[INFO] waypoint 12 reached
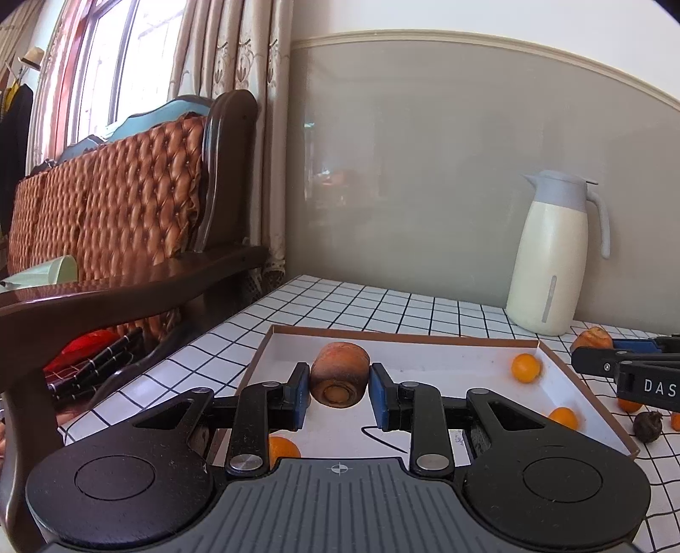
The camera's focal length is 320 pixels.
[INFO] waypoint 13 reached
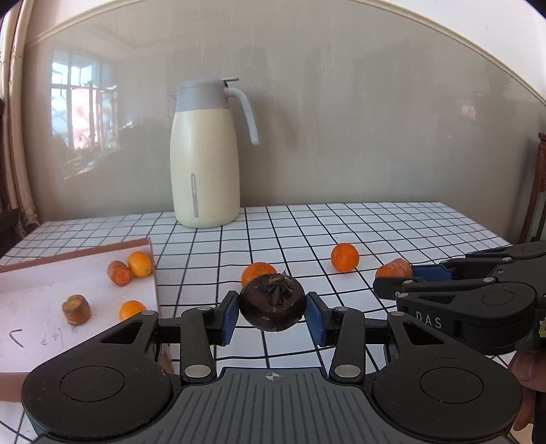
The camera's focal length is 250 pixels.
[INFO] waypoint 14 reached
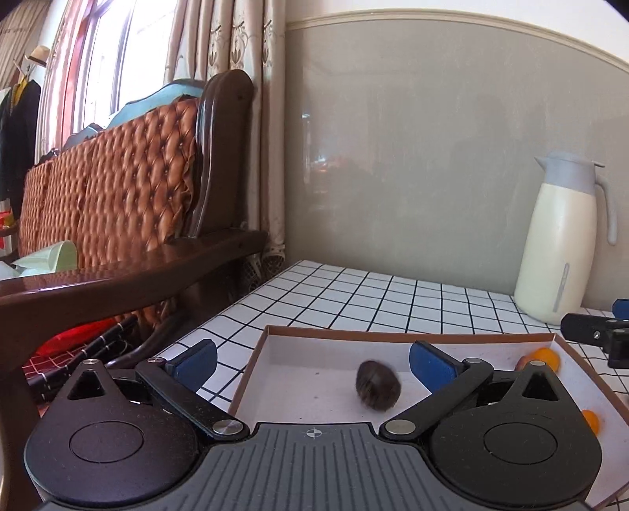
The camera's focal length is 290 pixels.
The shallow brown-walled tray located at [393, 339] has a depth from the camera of 266 millimetres.
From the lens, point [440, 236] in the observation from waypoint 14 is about 533 millimetres away.
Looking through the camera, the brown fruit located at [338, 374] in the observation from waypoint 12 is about 135 millimetres away.
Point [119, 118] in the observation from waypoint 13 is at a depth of 474 millimetres.
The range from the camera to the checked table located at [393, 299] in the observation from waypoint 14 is 453 millimetres.
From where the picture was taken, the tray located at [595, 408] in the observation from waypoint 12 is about 218 millimetres away.
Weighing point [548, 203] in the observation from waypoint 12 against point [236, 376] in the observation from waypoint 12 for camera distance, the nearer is point [236, 376] in the observation from waypoint 12.
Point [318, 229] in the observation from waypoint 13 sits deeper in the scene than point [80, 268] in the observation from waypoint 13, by 185 millimetres.
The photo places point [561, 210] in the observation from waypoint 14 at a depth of 319 millimetres.
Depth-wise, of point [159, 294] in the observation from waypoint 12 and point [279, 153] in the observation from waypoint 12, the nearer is point [159, 294] in the observation from waypoint 12.
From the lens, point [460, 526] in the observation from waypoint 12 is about 41 millimetres away.
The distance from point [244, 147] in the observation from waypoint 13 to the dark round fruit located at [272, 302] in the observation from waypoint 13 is 477 millimetres.
